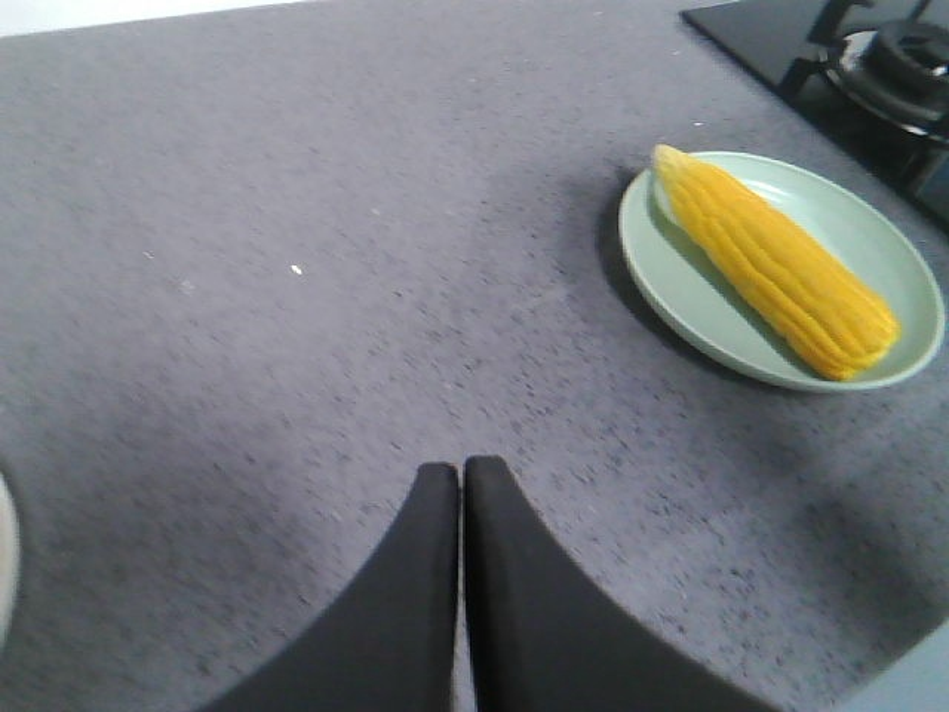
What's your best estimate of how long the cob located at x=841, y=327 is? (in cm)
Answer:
17.7 centimetres
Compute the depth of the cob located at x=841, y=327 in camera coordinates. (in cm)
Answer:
38.3 centimetres
